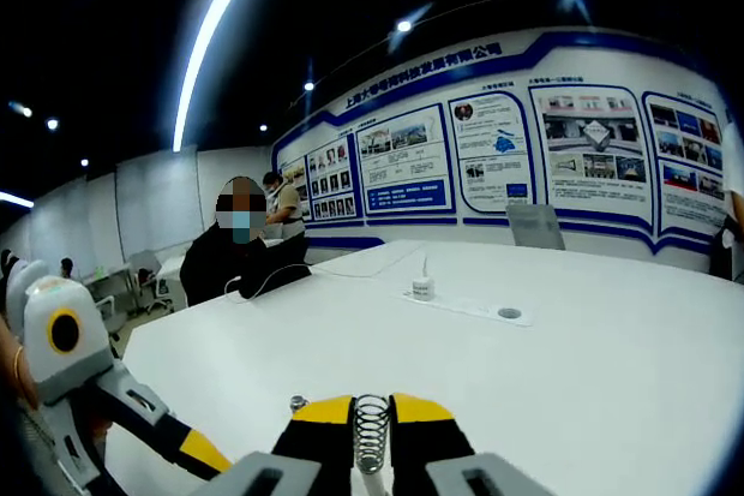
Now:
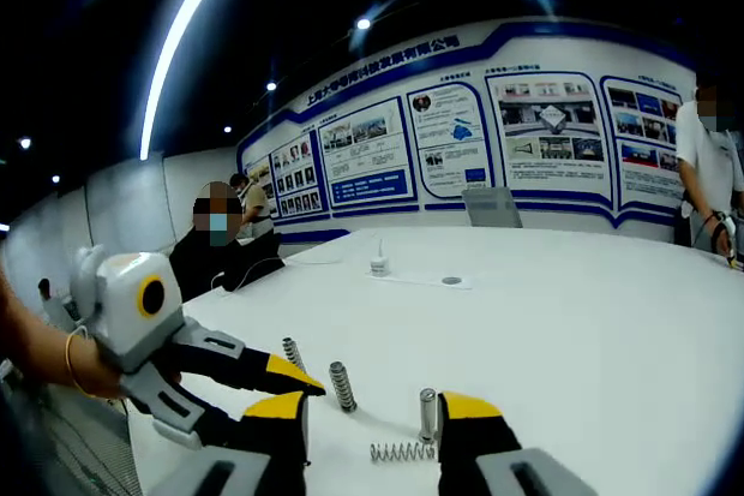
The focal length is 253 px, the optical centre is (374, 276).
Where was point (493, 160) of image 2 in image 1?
[536, 175]
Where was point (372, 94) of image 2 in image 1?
[413, 100]
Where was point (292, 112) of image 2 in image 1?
[330, 114]
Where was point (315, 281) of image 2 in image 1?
[344, 298]
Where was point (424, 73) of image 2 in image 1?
[466, 81]
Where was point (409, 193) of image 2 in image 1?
[448, 205]
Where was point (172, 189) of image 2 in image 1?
[204, 183]
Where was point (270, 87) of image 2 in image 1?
[308, 87]
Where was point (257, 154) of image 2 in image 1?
[293, 154]
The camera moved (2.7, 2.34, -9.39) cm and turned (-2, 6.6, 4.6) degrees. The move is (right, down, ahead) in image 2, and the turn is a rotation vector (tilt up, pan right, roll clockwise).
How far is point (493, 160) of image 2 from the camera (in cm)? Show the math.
Match in image 1: (536, 175)
Lens distortion: too large to triangulate
Depth by eye ≈ 177.3 cm
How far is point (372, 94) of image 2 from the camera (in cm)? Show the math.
Match in image 1: (413, 100)
Lens distortion: too large to triangulate
Depth by eye ≈ 212.9 cm
